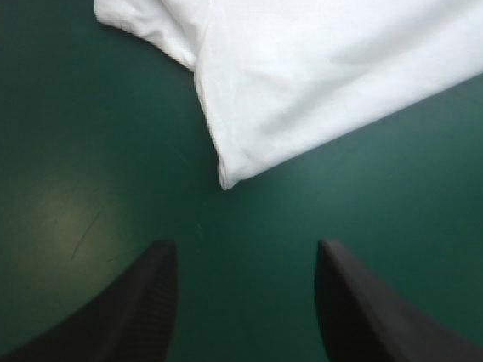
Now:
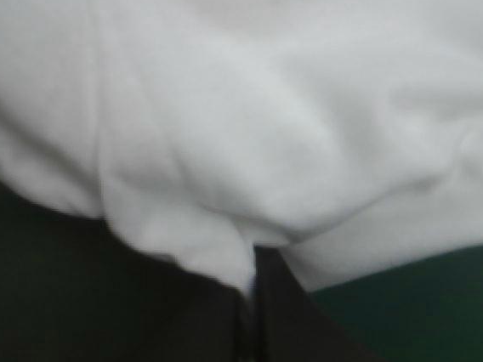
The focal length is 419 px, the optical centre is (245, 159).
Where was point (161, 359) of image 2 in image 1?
on the gripper
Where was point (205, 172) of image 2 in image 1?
[263, 59]
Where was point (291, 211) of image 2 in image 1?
[300, 82]
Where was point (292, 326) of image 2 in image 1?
on the gripper
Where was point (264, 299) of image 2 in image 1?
on the gripper
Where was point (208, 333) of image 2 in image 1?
on the gripper
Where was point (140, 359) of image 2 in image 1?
on the gripper
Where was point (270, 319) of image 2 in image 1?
on the gripper
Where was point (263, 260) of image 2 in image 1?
on the gripper
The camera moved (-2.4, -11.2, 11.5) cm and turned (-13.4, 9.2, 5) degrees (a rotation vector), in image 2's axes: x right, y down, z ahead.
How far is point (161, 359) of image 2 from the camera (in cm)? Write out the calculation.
Same point in image 1: it moves with the camera, so can't triangulate
Depth by eye ≈ 6.4 cm
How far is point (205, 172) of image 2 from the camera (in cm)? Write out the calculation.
Same point in image 1: (263, 59)
Lens distortion: small
With the camera's turn undone = (263, 59) rotated by (13.4, -9.2, -5) degrees = (180, -53)
Disparity in y = -53 - 172 = -225 px
Pixels from centre = -53 - 159 = -212 px
Depth = (focal length × move down - pixels from centre × move ahead) / disparity = (419 × (-11.2) - (-212) × 11.5) / (-225) = (-4692.8 - (-2438)) / (-225) = -2254.8 / (-225) = 10.0 cm
